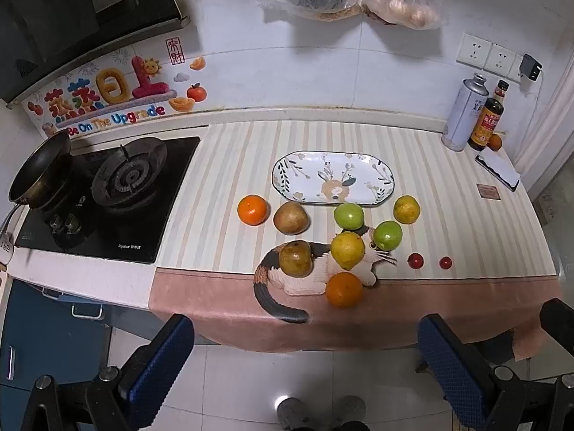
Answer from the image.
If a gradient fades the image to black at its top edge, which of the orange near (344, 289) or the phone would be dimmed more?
the phone
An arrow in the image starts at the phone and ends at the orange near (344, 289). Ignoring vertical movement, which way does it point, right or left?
left
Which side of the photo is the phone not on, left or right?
left
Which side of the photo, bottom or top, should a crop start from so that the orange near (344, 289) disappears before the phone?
bottom
